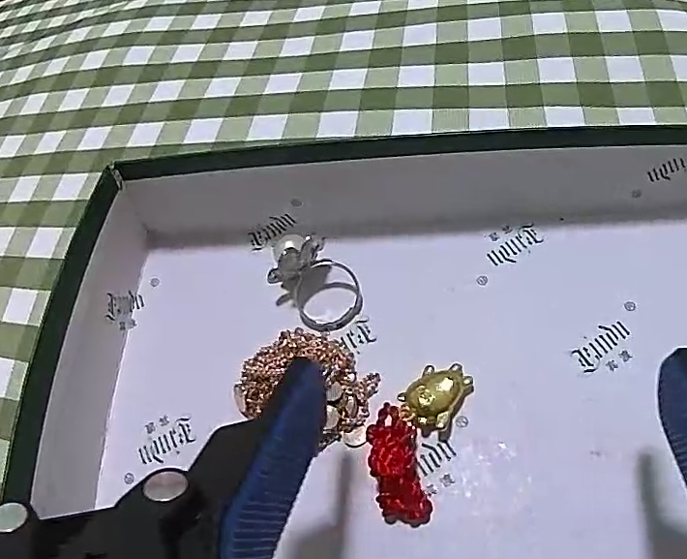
<question>Is the red tassel at pixel (401, 474) or the green checked cloth at pixel (487, 32) the nearer one?</question>
<answer>the red tassel</answer>
<question>The surface at (53, 127) or the surface at (342, 284), which one's closer?</question>
<answer>the surface at (342, 284)</answer>
<question>Verify: the surface at (347, 439) has smaller depth from the camera than the surface at (103, 140). Yes or no?</question>
<answer>yes</answer>
<question>What's the depth of the surface at (120, 143) in this frame? No need to be exact.</question>
<answer>24 cm</answer>
<question>Depth to the surface at (441, 539), please. No need to be exact.</question>
<answer>13 cm</answer>
<question>How far off is the surface at (267, 92) from whoever took this picture? No need to be exact.</question>
<answer>25 cm</answer>
<question>how far away is the surface at (347, 439) from the red tassel at pixel (401, 474)
No need to be exact.</question>
<answer>2 cm</answer>
<question>Quick check: how far is the green checked cloth at pixel (487, 32) from the surface at (441, 539)? No need to be exact.</question>
<answer>21 cm</answer>
